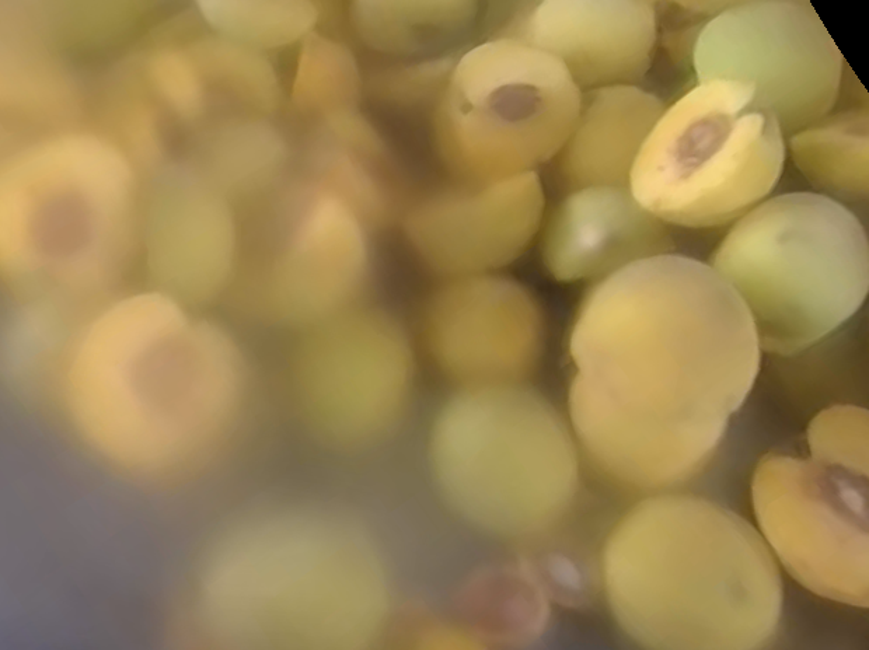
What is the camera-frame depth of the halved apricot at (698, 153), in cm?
37.6
